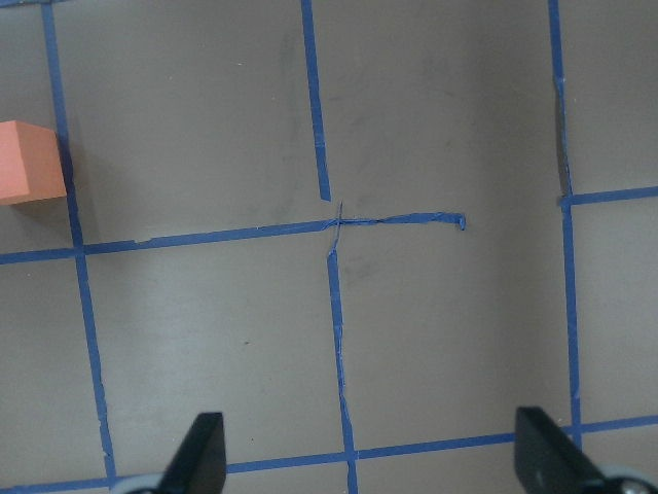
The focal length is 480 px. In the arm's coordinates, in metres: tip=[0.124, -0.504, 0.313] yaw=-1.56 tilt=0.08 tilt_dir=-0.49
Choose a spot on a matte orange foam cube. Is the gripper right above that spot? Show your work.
Matte orange foam cube: pixel (31, 167)
Where the gripper would land: (334, 296)
Error right in the picture ≈ -0.257 m
Error up in the picture ≈ 0.127 m
Picture right, in the arm's axes = (cos(yaw), sin(yaw)) = (cos(-1.56), sin(-1.56)) = (0.011, -1.000)
Picture up, in the arm's axes = (-sin(yaw), cos(yaw)) = (1.000, 0.011)
Move = error right × picture right + error up × picture up = -0.257 × (0.011, -1.000) + 0.127 × (1.000, 0.011) = (0.124, 0.258) m
Goal = tip + move = (0.124, -0.504) + (0.124, 0.258) = (0.248, -0.246) m
Distance to move = √(0.124² + 0.258²) = 0.286 m
Lined up (within 0.02 m)? 0.286 ≥ 0.02, so no
